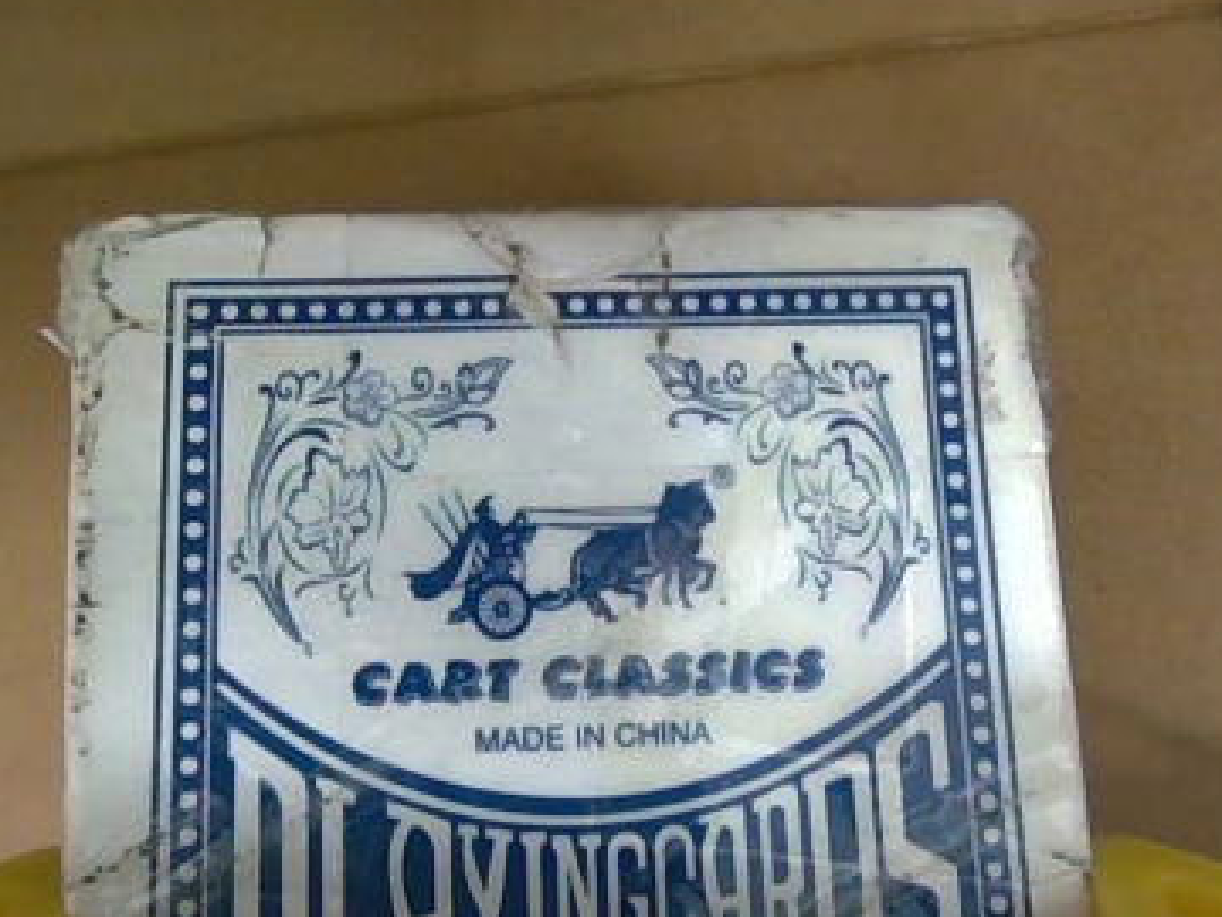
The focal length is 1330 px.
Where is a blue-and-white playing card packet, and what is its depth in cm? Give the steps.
Location: (558, 759)
Opposite edges: (69, 727), (1074, 717)
Span in the image = √((1074 - 69)² + (727 - 717)²) = 1005 px
True span ≈ 6.3 cm
Distance = focal length · true span / span in the image = 1330 · 6.3 / 1005 = 8.3 cm
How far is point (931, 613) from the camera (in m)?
0.086
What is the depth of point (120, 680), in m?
0.083
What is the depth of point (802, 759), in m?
0.083
